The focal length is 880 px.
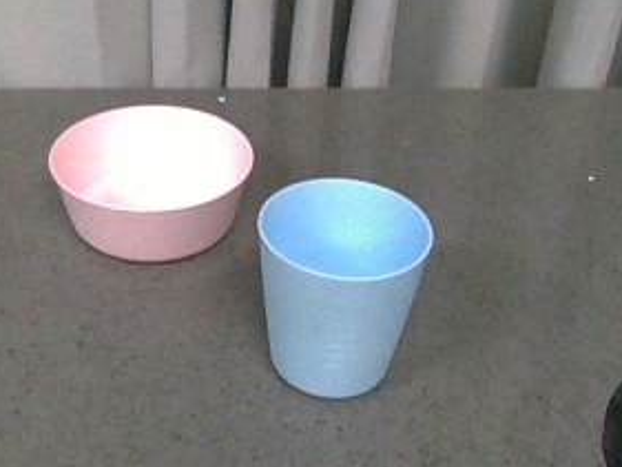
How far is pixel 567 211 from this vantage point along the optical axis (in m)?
0.59

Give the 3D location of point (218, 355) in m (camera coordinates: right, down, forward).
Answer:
(-0.047, 0.061, 0.443)

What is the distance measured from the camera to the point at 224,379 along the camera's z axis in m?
0.43

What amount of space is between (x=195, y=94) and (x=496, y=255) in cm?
28.3

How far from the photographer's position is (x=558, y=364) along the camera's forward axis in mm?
463

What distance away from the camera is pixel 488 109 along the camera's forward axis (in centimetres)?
70.5

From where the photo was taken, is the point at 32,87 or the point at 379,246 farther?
the point at 32,87

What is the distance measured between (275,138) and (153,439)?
29.9 centimetres

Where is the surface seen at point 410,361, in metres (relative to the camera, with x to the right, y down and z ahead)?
(0.048, 0.064, 0.454)

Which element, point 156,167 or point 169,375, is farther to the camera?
point 156,167

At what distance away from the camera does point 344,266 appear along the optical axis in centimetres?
44.2

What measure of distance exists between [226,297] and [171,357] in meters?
0.06

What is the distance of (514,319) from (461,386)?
2.54 inches

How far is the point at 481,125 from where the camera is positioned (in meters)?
0.68

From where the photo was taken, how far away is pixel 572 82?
746mm

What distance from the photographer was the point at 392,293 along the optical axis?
15.13 inches

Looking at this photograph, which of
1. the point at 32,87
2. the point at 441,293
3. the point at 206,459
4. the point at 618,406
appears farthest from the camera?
the point at 32,87

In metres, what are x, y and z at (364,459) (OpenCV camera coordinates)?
(0.022, 0.099, 0.397)

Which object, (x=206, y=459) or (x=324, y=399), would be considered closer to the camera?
(x=206, y=459)

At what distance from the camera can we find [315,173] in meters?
0.60

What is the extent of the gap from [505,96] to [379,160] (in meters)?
0.16

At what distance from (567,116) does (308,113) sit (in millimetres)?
195

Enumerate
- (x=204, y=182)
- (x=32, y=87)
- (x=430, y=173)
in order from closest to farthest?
1. (x=204, y=182)
2. (x=430, y=173)
3. (x=32, y=87)
